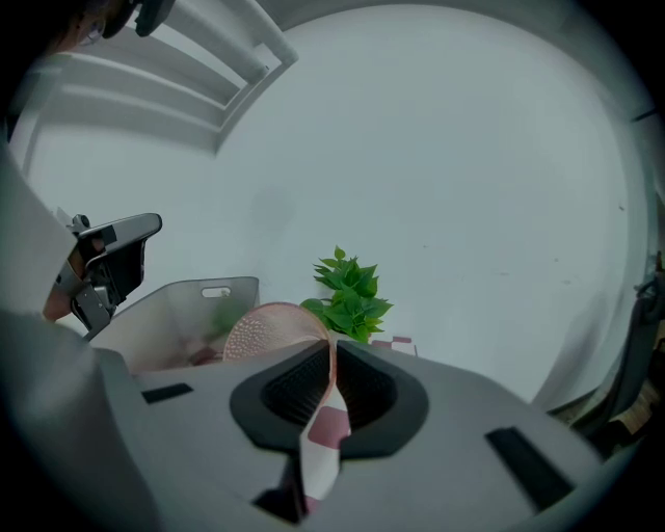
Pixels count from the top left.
How far away does the point at (403, 245) sit from the point where this was shot? No need to be exact.
approximately 45 cm

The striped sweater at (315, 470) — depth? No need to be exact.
striped sweater not found

How far into the scene is the point at (370, 353), counting from the camera? No need to be exact.
approximately 8 cm

